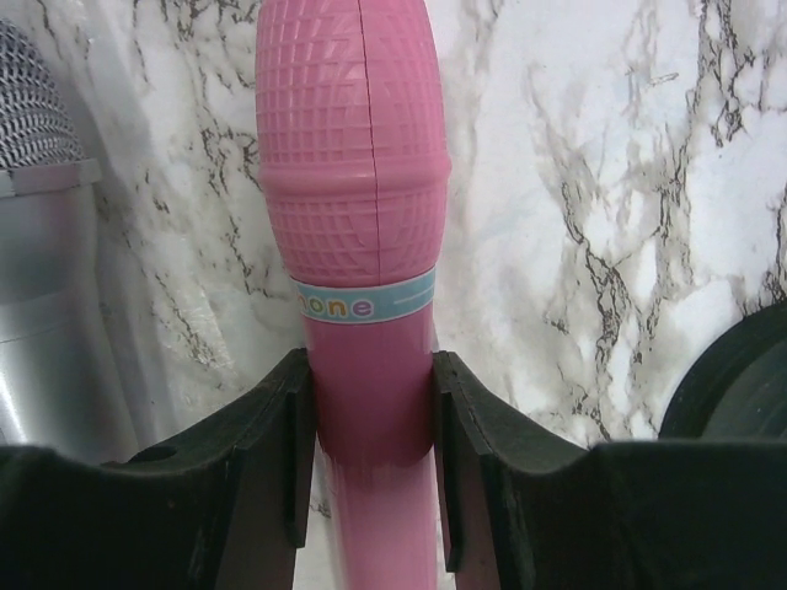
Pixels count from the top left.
If the photo were rotated 180 degrees, which side would the grey microphone located at column 62, row 393 end up on, right or left?
A) left
B) right
Answer: B)
To get the pink microphone located at column 353, row 154 sliding toward the grey microphone located at column 62, row 393, which side of it do I hit, right or left, camera view?
A) left
B) right
Answer: B)
